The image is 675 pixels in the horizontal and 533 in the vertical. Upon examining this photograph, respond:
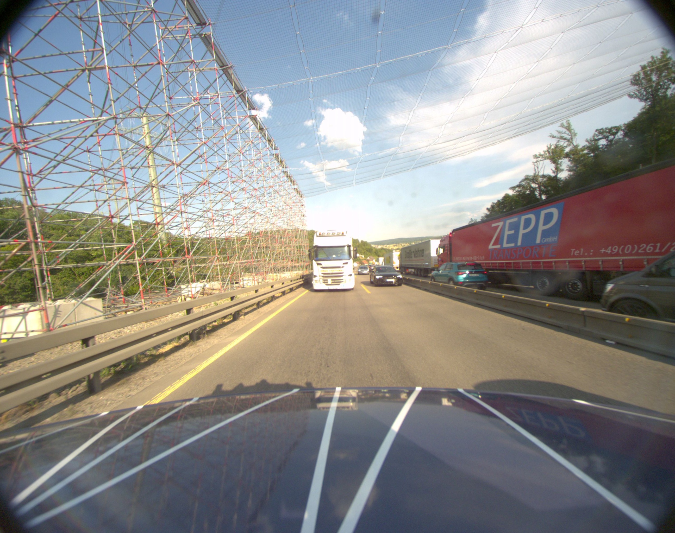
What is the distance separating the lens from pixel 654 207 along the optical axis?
6375 mm

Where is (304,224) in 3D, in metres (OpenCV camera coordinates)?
(-7.00, -9.04, 48.27)

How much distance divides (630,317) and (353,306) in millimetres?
7131

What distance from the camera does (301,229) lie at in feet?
156

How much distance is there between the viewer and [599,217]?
771 cm

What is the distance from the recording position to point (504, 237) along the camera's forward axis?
1223 centimetres

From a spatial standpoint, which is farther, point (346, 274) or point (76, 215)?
point (346, 274)

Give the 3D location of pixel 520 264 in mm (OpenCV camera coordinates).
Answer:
(8540, -220, 11164)

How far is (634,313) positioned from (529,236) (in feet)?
23.2

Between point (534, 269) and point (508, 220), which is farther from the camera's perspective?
point (508, 220)

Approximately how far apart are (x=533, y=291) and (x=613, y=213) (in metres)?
5.91

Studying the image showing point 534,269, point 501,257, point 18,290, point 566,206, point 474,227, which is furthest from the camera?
point 18,290

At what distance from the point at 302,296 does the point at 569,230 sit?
11.8 meters

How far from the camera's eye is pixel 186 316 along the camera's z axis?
4.77 meters

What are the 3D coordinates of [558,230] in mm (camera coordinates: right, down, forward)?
(8518, -1479, 9208)

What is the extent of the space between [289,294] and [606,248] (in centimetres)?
1349

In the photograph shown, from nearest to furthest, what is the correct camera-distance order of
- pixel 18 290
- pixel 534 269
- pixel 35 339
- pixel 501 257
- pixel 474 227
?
pixel 35 339 → pixel 534 269 → pixel 501 257 → pixel 474 227 → pixel 18 290

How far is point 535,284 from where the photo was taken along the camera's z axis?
1040 centimetres

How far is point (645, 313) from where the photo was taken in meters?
4.45

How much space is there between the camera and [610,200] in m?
7.41

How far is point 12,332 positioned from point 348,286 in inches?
484

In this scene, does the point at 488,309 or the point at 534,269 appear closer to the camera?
the point at 488,309

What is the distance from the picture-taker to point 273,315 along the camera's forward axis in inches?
324
